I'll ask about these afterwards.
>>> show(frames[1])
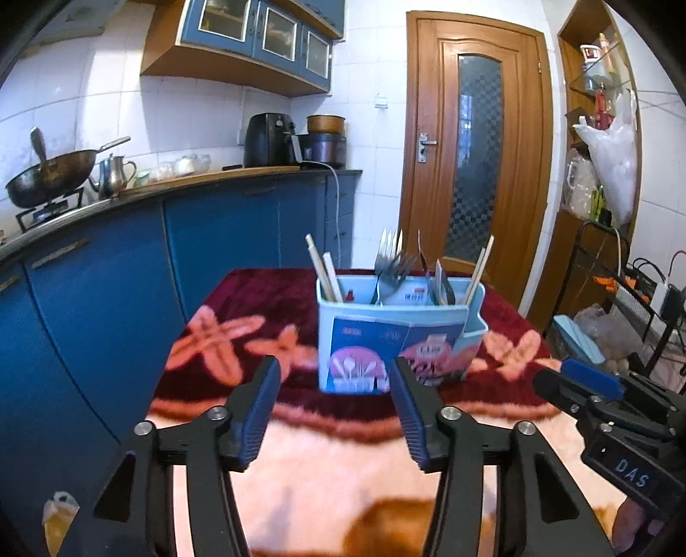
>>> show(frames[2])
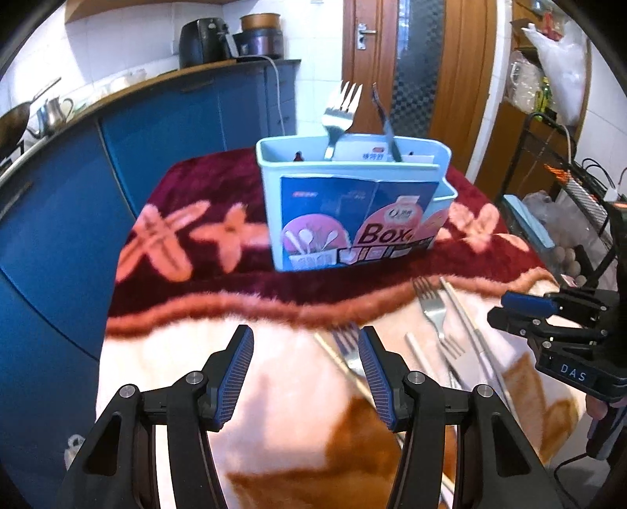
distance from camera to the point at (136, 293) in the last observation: 8.5 inches
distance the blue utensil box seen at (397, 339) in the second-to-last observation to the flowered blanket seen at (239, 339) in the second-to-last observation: 8.7 inches
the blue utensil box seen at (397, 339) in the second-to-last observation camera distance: 8.9 inches
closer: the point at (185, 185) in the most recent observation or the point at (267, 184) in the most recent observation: the point at (267, 184) in the most recent observation
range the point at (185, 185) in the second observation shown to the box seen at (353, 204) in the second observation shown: 12.1 inches
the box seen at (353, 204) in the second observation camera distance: 6.6 inches
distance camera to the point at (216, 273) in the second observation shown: 9.6 inches
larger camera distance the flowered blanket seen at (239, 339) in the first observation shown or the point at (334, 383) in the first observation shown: the flowered blanket seen at (239, 339) in the first observation shown
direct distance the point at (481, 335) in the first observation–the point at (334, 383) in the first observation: 6.8 inches
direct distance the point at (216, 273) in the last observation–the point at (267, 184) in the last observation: 4.8 inches
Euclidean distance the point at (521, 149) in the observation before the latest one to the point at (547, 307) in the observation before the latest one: 33.8 inches
